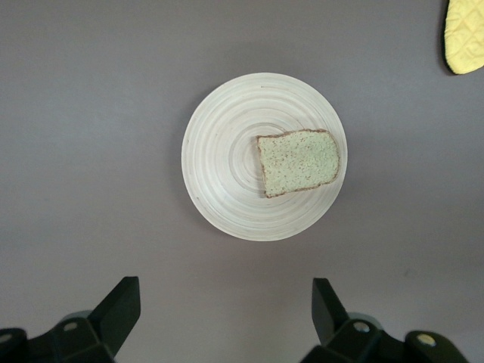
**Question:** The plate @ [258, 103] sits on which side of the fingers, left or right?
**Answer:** right

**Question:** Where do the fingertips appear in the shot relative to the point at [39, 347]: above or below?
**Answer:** above

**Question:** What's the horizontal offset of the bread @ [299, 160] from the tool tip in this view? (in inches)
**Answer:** right 4.4 in

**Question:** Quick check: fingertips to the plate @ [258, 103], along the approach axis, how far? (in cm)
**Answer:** 37.7 cm

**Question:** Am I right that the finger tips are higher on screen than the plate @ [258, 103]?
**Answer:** no

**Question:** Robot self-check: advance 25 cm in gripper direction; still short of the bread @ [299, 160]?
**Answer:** yes

